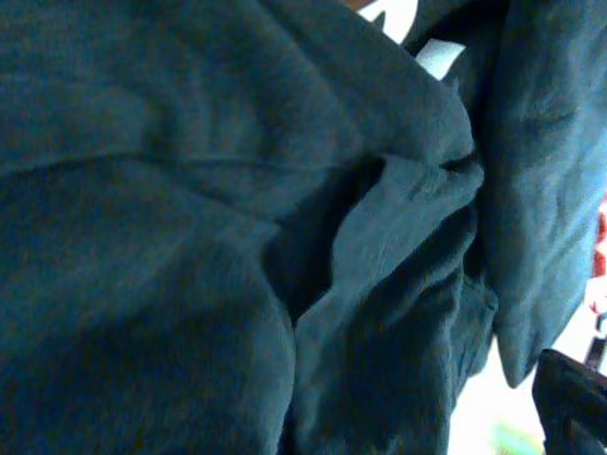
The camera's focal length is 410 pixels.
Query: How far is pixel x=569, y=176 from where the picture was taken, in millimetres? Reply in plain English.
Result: Estimated at 179 mm.
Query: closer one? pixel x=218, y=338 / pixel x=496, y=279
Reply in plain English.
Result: The closer one is pixel x=218, y=338.
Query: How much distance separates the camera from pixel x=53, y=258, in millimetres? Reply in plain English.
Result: Maybe 81 mm.
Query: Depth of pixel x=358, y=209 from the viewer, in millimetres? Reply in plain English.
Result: 112 mm from the camera.
